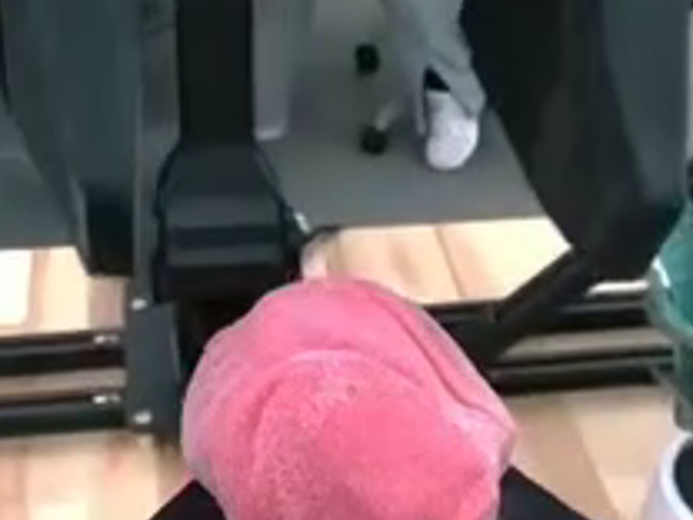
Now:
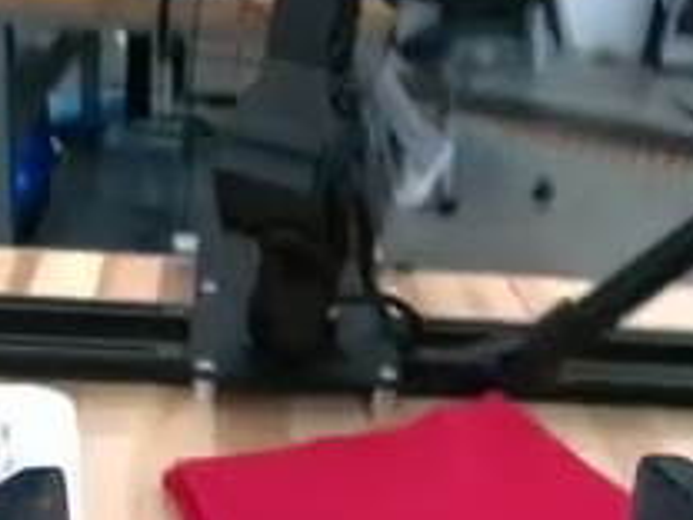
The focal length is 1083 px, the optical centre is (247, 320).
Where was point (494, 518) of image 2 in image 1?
out of view
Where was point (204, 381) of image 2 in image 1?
[144, 434]
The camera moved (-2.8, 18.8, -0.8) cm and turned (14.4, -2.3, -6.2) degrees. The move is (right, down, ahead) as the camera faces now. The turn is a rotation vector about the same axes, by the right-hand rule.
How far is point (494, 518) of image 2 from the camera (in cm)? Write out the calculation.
In image 1: out of view, so can't triangulate
Estimated depth ≈ 54.1 cm
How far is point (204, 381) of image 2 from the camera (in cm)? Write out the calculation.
In image 1: (144, 434)
Lens distortion: small
Without the rotation = (144, 434) rotated by (-14.4, 2.3, 6.2) degrees = (155, 711)
Shift in y = 711 - 381 = 330 px
Pixels from centre = 711 - 320 = 391 px
Depth = (focal length × move down - pixels from centre × move ahead) / shift = (1083 × 18.8 - 391 × (-0.8)) / 330 = (20360.4 - (-312.8)) / 330 = 20673.2 / 330 = 62.6 cm
